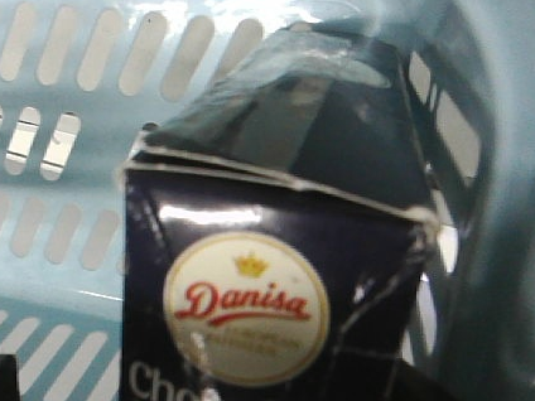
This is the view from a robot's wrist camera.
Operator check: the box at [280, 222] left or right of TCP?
right
